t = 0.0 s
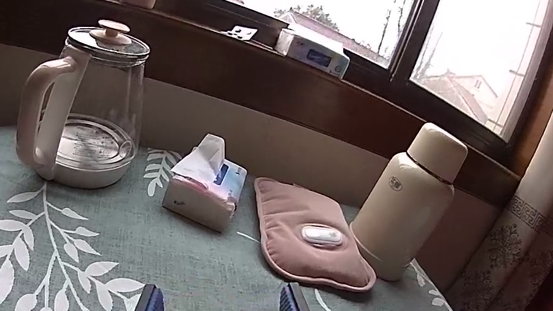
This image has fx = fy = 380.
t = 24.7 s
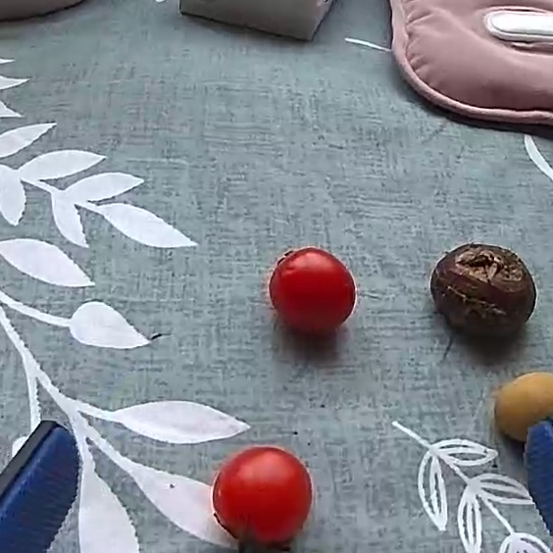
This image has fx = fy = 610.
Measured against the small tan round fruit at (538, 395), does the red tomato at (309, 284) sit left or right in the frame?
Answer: Left
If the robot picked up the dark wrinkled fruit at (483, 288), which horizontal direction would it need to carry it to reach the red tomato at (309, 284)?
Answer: Left
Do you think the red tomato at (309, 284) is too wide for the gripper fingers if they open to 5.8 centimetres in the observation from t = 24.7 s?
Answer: No
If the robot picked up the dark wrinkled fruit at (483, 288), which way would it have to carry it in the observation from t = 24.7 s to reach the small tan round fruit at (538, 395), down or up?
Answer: Down
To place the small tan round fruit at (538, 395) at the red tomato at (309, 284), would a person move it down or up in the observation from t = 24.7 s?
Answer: Up
